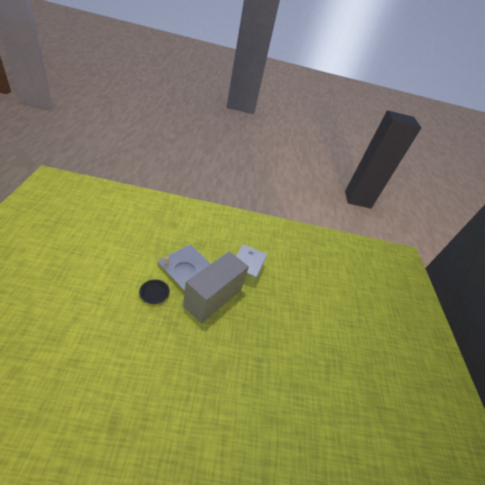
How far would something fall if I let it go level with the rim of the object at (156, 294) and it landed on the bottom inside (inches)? 0.3
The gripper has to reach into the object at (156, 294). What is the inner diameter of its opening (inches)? 1.8
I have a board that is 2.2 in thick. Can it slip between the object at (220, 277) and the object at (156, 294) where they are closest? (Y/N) N
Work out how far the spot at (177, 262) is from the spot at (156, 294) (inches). 3.0
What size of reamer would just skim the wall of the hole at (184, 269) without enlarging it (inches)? 1.6
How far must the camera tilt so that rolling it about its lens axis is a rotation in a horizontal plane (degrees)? 46
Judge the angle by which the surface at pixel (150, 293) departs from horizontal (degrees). 1
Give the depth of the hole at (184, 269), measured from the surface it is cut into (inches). 0.2
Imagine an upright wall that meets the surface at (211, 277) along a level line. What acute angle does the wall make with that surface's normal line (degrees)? 0
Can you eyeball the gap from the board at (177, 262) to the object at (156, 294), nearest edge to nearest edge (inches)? 0.6
